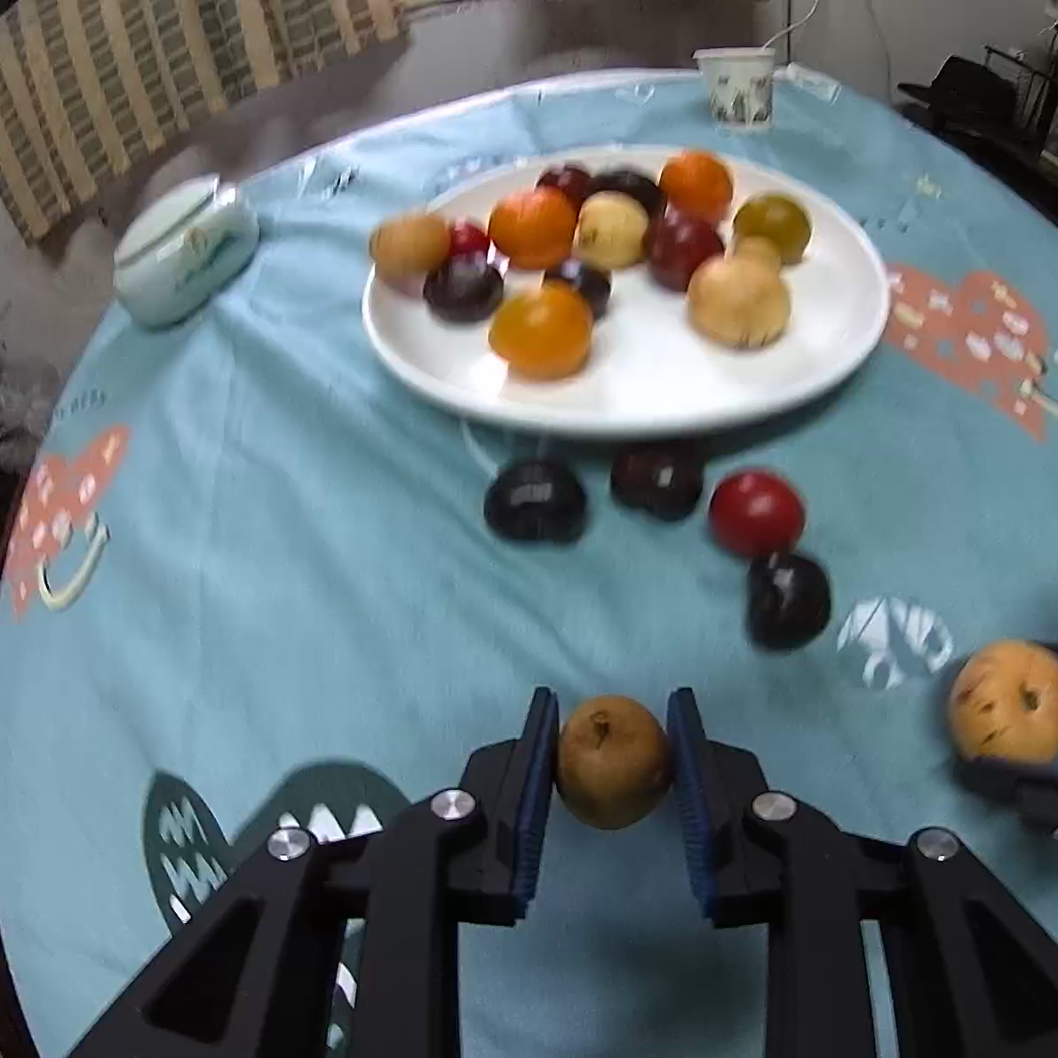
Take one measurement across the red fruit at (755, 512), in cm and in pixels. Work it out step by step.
Actual span ≈ 3.2 cm
Edges: (709, 520), (804, 504)
Span in pixels = √((804 − 709)² + (520 − 504)²) = 96 px
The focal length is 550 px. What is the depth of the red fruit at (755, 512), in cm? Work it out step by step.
Depth = focal length × actual span / span in pixels = 550 × 3.2 / 96 = 18.3 cm
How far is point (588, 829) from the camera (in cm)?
14.9
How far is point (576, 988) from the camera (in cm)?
12.5
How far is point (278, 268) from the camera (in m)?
0.303
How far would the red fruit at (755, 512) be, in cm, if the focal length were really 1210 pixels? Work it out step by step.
Depth = focal length × actual span / span in pixels = 1210 × 3.2 / 96 = 40.3 cm
